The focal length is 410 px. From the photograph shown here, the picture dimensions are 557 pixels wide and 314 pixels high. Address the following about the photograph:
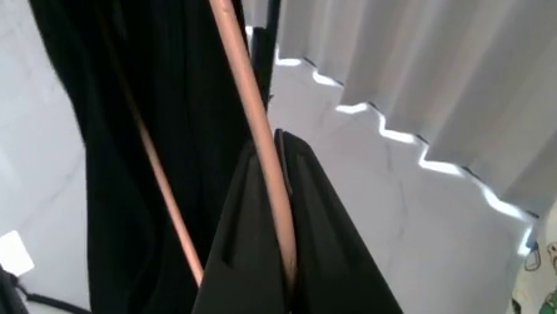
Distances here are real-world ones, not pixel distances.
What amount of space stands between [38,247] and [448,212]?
4.125ft

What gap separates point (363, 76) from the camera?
5.037ft

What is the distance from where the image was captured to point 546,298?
0.507m

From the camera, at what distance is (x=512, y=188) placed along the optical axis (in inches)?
52.77

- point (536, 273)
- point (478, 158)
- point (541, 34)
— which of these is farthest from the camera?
point (478, 158)

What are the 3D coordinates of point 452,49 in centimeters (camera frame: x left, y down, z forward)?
(-52.0, -32.6, 127.2)

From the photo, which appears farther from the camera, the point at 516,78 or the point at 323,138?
the point at 323,138

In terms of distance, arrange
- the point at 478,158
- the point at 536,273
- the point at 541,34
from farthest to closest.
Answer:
1. the point at 478,158
2. the point at 541,34
3. the point at 536,273

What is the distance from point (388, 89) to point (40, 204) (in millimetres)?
1247

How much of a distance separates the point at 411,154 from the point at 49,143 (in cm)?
125.8

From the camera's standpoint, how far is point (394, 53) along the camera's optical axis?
1444 mm

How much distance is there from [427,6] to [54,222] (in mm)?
1274

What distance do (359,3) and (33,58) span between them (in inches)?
49.90

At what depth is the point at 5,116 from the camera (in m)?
1.346

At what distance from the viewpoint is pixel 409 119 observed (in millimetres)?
1516

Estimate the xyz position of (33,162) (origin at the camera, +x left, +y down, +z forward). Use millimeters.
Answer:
(801, 16, 1241)

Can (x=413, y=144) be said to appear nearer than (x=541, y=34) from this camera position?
No

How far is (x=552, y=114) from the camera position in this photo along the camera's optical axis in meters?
1.137

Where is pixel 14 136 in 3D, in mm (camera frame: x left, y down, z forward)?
(906, -69, 1295)

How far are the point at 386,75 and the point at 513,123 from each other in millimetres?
454

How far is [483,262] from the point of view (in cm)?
126.9

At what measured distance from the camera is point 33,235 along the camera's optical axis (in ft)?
3.572
